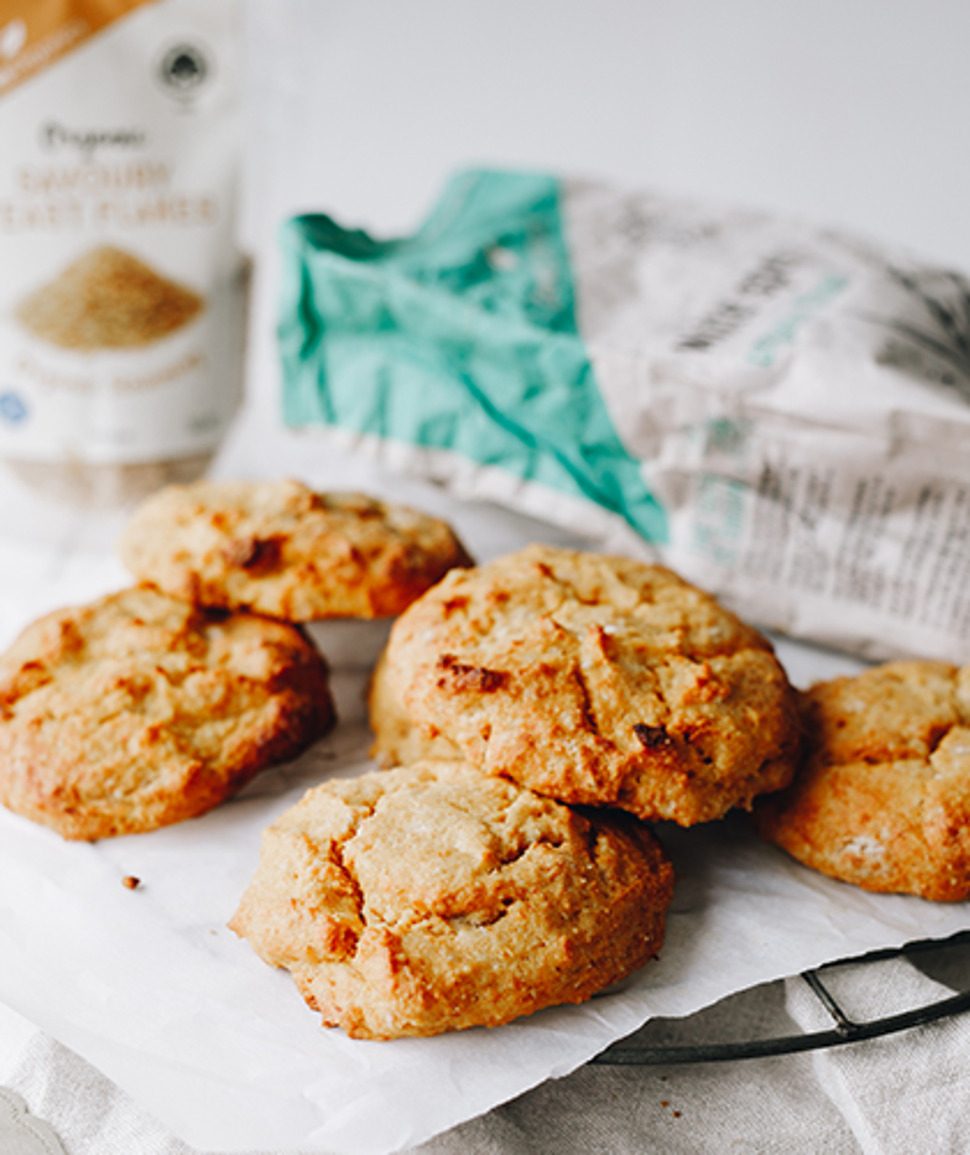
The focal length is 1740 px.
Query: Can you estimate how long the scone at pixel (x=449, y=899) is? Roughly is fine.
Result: approximately 80 mm
